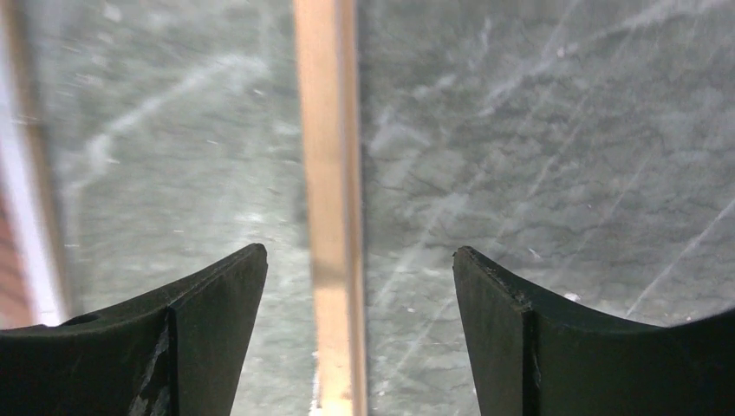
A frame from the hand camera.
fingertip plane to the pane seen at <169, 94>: 6.1 cm.
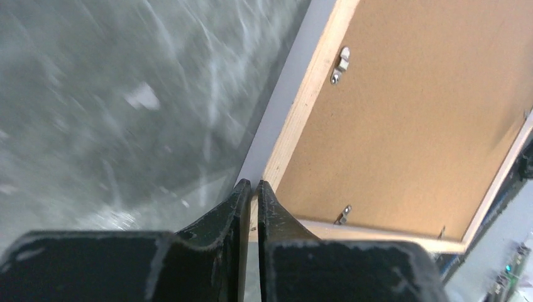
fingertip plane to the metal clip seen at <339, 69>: 6.4 cm.
